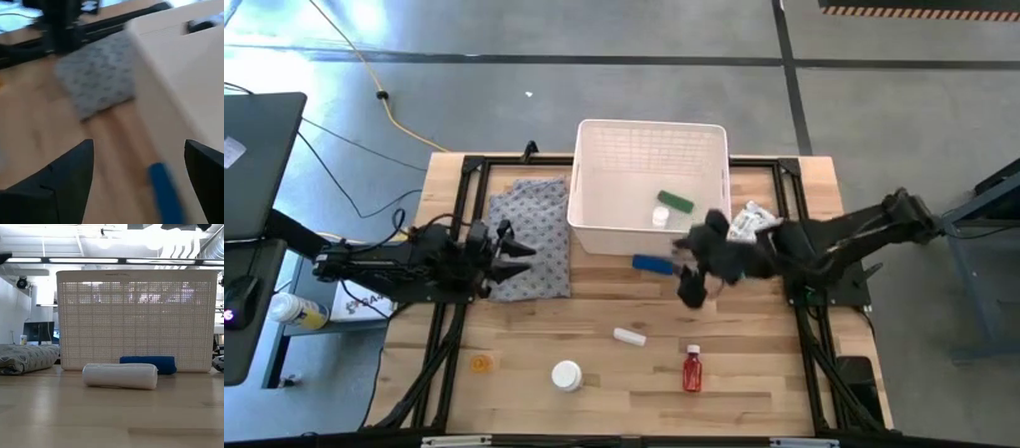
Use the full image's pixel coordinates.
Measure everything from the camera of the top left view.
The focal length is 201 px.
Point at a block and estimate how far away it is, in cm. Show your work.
Location: (166, 187)
Opposite edges: (154, 197), (177, 191)
Size in pixels = sqrt((177 - 154)^2 + (197 - 191)^2) = 24 px
Real size: about 4.1 cm
Distance = focal length * real size / size in pixels = 201 * 4.1 / 24 = 34.3 cm
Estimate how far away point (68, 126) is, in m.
0.444
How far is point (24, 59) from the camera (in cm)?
56.9
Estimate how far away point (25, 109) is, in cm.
47.7
